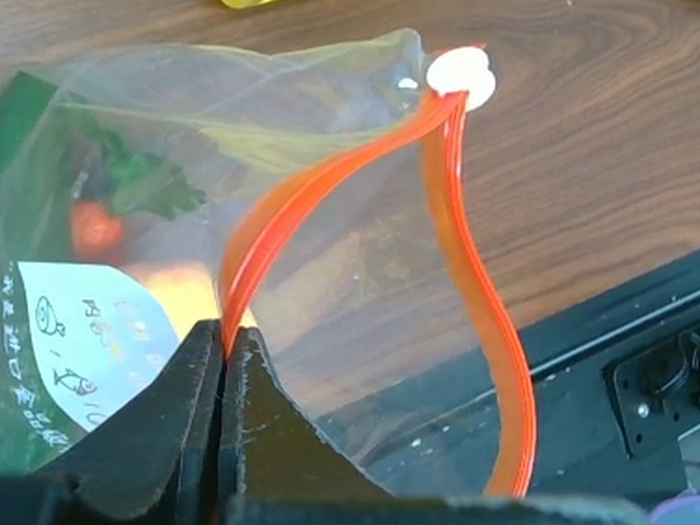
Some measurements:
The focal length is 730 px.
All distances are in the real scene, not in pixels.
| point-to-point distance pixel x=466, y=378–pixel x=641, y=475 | 0.169 m. |
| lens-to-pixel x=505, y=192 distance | 0.493 m. |
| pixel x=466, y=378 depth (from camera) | 0.479 m. |
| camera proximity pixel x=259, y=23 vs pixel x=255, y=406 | Pixel x=255, y=406. |
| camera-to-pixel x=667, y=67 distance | 0.571 m. |
